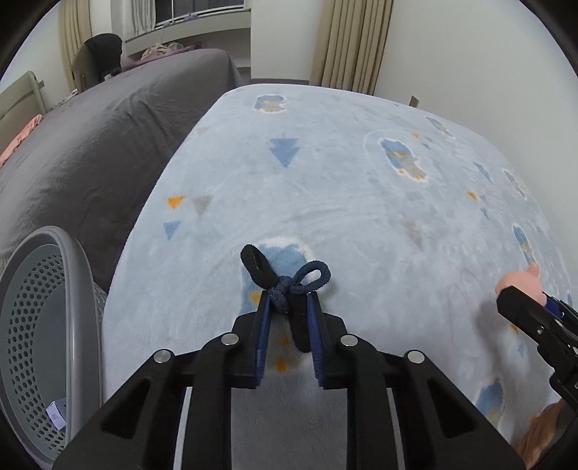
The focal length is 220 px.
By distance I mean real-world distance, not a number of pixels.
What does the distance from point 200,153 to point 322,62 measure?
5.660 feet

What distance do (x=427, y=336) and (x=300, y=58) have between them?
1989 mm

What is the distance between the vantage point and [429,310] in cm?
13.0

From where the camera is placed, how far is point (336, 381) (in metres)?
0.065

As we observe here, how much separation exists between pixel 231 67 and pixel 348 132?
0.932 meters

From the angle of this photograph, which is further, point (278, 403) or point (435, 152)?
point (435, 152)

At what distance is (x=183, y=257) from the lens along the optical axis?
142 millimetres

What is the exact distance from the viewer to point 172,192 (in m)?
0.176

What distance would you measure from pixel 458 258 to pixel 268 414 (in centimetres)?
19.1

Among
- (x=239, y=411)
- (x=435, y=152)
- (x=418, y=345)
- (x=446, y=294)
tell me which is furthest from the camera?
(x=435, y=152)

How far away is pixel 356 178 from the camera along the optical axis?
0.200 m

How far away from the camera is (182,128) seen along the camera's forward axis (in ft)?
1.896

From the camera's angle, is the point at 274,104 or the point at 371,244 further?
the point at 274,104

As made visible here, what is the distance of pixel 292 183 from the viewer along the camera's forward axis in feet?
0.620

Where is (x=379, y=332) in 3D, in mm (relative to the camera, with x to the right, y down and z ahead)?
(56, 56, 122)

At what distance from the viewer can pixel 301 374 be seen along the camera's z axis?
0.350 feet

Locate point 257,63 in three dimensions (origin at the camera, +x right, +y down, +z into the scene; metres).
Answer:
(-0.278, -1.513, 1.418)
